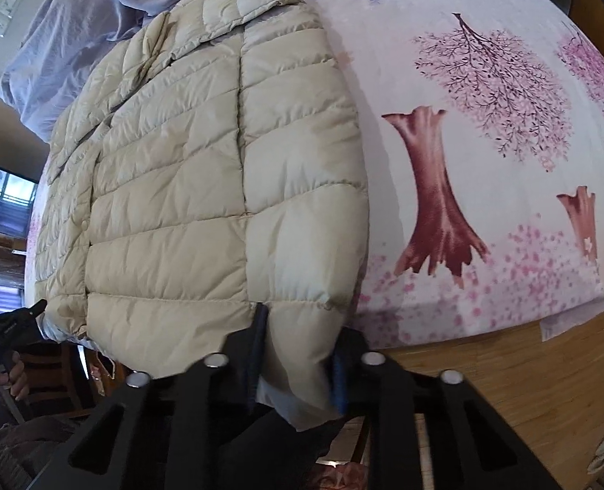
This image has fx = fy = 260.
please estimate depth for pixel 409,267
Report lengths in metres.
Around 0.120m.
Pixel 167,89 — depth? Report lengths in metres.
Close to 0.183m.
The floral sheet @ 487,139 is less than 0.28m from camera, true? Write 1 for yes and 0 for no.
1
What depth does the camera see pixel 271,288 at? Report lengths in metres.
The depth is 0.109m.
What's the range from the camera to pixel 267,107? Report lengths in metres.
Around 0.139m.
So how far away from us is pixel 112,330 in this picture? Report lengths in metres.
0.144m from the camera.
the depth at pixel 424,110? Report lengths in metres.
I'd estimate 0.130m.
